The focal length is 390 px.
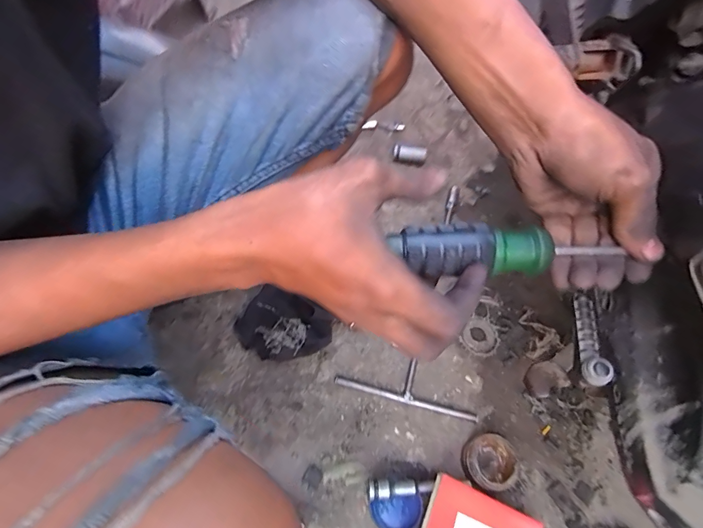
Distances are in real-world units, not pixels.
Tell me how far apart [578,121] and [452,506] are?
1.370 ft

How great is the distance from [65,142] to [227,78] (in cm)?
12.4

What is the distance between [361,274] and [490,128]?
0.484 ft

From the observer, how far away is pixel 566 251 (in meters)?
0.250

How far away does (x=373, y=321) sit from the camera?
0.673 ft

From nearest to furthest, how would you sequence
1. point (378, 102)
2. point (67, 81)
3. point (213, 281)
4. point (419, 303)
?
point (419, 303) < point (213, 281) < point (67, 81) < point (378, 102)

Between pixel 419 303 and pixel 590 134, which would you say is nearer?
pixel 419 303

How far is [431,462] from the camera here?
0.493m

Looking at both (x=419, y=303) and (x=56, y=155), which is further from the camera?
(x=56, y=155)

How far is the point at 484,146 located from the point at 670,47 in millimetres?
380

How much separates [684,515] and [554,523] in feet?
0.858

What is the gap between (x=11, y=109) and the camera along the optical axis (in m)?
0.242

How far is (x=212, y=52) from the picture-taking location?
31.2cm

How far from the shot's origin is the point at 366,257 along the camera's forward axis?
0.619ft

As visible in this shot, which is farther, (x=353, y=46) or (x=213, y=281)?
(x=353, y=46)

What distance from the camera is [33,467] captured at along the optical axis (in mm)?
162

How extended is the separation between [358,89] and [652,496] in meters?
0.367

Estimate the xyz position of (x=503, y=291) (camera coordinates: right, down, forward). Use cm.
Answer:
(23.7, 4.3, 60.6)

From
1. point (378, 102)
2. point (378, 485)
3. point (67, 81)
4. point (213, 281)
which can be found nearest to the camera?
point (213, 281)

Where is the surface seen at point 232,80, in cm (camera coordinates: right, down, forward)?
(-9.4, -14.5, 30.8)

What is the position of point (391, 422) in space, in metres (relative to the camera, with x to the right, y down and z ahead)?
(0.053, 0.209, 0.516)

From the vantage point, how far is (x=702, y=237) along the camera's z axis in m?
0.216

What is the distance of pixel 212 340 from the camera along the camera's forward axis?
1.824 ft
